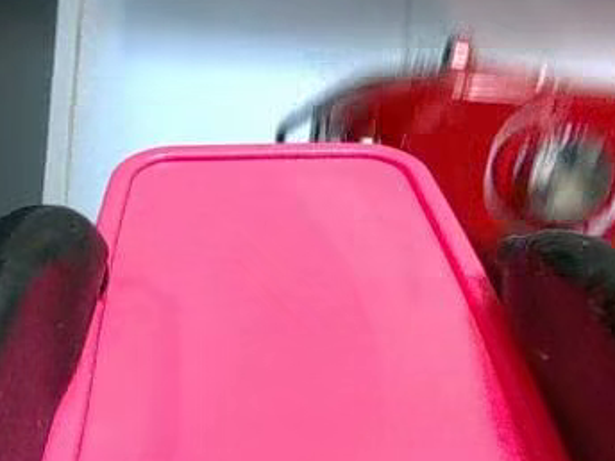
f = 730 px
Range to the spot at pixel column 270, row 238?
11.7 cm.
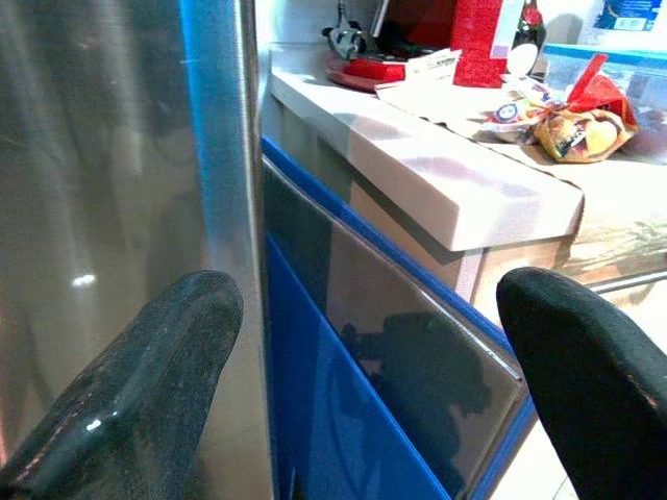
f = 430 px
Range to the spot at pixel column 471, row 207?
27.4 cm.
